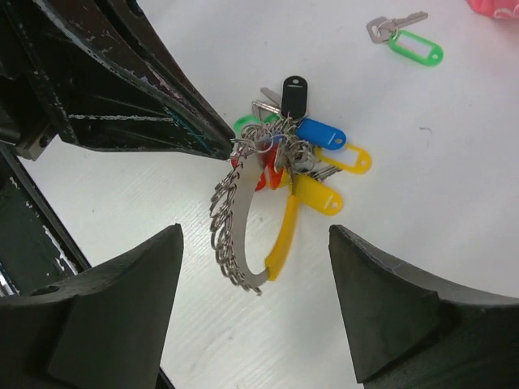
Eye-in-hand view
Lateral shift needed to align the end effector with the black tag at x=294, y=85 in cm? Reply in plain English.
Probably 3 centimetres right.

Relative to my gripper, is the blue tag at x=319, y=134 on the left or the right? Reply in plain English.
Right, no doubt.

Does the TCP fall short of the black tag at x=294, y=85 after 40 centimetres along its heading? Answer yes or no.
No.

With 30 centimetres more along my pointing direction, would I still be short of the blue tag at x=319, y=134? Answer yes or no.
No.

